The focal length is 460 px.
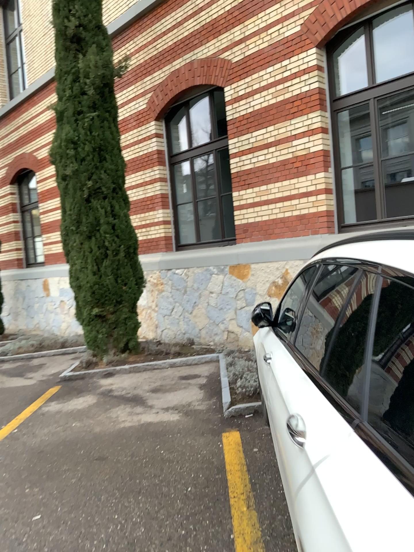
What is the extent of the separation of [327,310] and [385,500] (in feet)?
3.08

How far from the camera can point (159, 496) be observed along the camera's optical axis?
2.94 m

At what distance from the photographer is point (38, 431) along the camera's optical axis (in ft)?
14.6

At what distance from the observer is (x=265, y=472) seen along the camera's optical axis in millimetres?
3139

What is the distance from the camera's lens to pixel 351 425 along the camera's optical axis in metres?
1.11

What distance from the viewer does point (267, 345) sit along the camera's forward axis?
2.51m

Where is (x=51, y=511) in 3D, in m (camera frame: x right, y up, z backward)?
(-0.98, -1.52, -2.91)

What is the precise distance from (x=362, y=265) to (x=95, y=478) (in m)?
2.74

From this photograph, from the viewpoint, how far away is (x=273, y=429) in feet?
6.26

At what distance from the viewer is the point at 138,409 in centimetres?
478

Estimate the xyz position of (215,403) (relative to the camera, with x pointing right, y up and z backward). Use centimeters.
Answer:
(10, -138, -477)

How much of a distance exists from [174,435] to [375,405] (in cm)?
319

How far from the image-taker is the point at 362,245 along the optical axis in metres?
1.59

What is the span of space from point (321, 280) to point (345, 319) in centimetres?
52

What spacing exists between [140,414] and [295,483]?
3427mm

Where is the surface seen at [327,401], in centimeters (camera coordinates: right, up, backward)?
(34, -37, -130)

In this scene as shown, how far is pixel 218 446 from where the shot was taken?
11.9 ft
